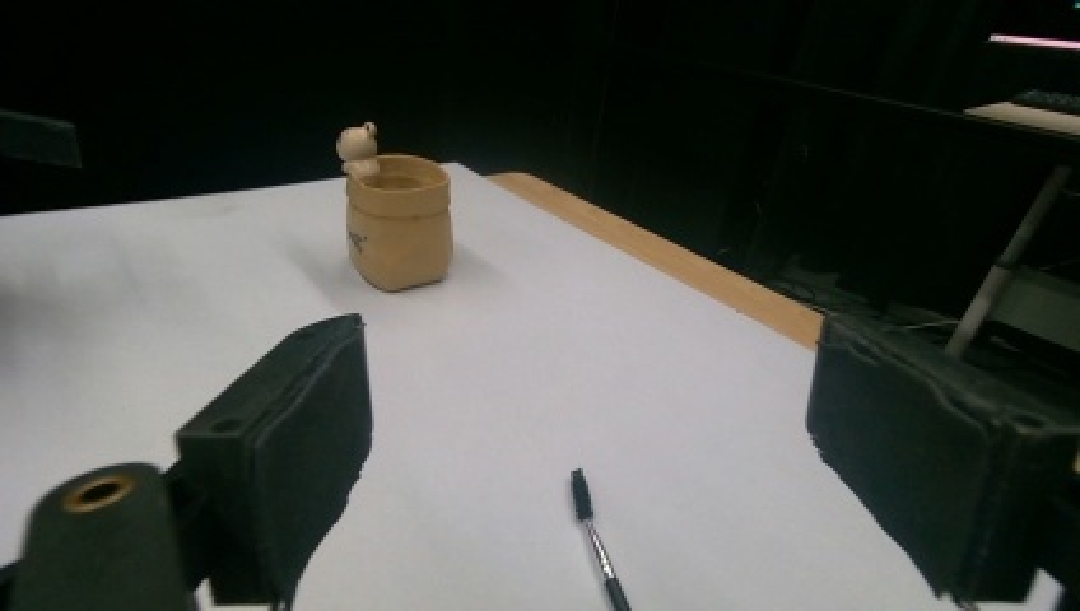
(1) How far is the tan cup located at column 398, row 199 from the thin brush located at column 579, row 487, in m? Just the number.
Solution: 0.218
